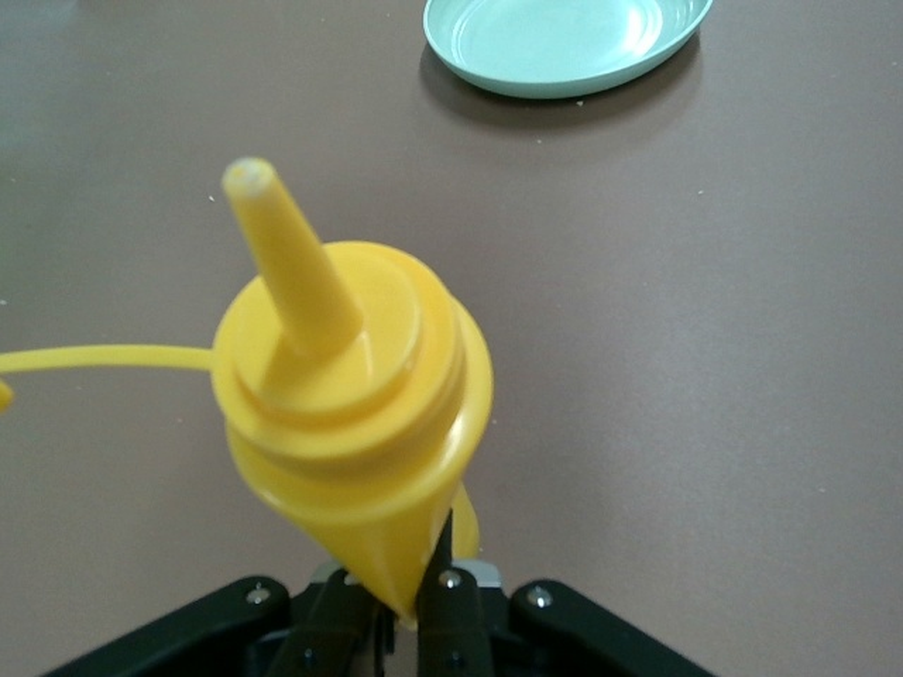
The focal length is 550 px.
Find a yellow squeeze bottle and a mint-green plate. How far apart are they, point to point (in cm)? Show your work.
Yellow squeeze bottle: at (353, 370), depth ~ 7.7 cm
Mint-green plate: at (515, 48), depth ~ 38.5 cm
Offset in the image plane ~ 21.9 cm
Depth offset = 38.5 - 7.7 = 30.8 cm
Straight-line distance = sqrt(offset in the image plane**2 + depth offset**2) = sqrt(21.9**2 + 30.8**2) = 37.8 cm
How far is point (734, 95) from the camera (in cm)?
32.8
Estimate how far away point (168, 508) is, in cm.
26.4
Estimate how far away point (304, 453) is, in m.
0.07
